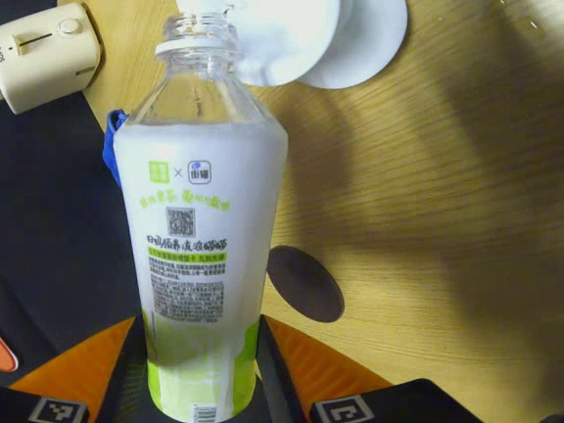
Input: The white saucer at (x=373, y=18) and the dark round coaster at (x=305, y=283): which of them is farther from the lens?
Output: dark round coaster
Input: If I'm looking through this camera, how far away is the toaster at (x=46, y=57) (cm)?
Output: 28.7
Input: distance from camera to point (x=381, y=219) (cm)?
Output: 21.0
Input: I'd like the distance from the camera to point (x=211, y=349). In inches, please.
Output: 4.4
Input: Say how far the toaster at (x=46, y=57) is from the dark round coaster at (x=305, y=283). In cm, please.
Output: 46.9
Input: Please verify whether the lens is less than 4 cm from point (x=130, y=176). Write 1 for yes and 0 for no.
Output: 0
